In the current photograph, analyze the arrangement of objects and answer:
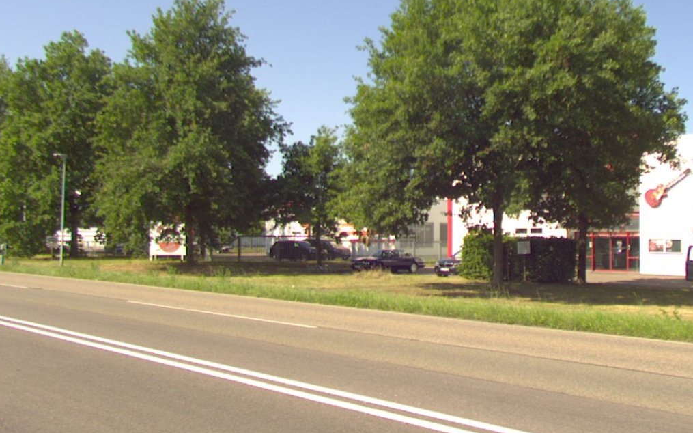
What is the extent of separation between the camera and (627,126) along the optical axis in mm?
18346

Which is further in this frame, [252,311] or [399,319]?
[252,311]

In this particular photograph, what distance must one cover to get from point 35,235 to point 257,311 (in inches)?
1353

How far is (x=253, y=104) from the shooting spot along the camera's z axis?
36.9 meters

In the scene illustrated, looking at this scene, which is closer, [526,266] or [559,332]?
[559,332]

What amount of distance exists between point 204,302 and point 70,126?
3150cm

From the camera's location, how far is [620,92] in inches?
742

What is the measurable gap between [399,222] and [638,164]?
757 centimetres

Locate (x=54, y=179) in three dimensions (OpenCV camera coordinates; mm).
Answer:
(-17390, -2171, 42429)

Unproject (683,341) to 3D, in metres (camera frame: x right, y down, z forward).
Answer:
(5.03, 1.82, 9.81)

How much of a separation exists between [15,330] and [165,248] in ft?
95.8

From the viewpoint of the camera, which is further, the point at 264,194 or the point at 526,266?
the point at 264,194

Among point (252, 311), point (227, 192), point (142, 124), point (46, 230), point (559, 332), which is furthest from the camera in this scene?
point (46, 230)

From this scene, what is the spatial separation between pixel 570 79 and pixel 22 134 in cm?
4175

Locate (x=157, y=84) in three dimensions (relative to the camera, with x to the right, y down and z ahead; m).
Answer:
(-9.40, -6.45, 35.00)

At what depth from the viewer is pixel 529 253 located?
2757cm

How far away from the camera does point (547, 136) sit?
17799 mm

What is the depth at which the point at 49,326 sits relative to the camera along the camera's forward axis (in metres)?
11.0

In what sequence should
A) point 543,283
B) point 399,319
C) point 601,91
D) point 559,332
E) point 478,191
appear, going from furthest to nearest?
point 543,283, point 478,191, point 601,91, point 399,319, point 559,332

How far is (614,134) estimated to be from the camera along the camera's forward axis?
70.9 ft

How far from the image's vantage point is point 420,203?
2019cm

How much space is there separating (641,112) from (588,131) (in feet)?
8.50

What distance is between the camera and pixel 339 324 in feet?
38.5
